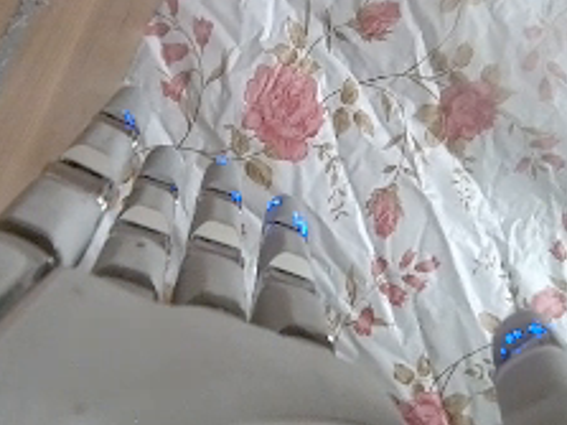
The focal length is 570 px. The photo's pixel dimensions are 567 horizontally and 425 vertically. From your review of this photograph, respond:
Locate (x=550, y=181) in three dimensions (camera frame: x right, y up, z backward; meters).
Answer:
(0.258, 0.029, -0.557)

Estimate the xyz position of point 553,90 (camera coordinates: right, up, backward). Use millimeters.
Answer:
(255, 108, -540)

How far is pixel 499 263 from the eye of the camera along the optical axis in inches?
22.01

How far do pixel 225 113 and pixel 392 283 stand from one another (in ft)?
0.707

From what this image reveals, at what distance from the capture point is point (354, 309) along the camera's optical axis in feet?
1.781

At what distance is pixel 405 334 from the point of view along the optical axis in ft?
1.806

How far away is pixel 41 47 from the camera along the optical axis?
0.283 meters

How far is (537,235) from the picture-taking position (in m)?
0.566

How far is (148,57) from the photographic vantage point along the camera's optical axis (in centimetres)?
50.1

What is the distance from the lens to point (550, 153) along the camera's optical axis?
551 mm

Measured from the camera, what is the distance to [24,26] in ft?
0.820

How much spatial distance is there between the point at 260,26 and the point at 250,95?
59 mm

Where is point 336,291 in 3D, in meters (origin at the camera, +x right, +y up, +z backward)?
(0.049, -0.067, -0.538)

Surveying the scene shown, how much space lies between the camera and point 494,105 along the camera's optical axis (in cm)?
54.1
